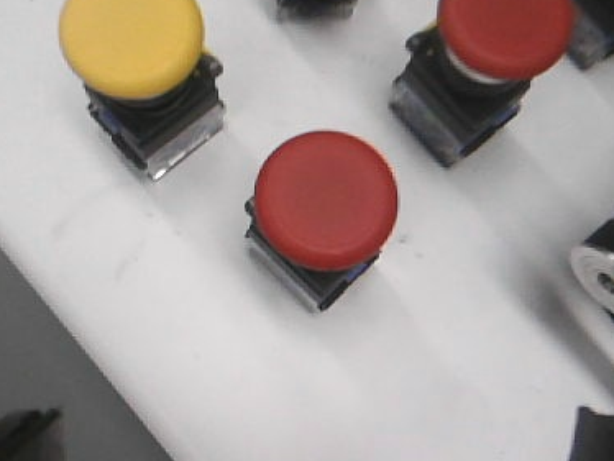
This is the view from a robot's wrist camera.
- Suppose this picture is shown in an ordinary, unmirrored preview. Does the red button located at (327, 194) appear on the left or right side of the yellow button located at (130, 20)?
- Right
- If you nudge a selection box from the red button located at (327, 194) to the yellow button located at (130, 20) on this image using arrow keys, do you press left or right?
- Left
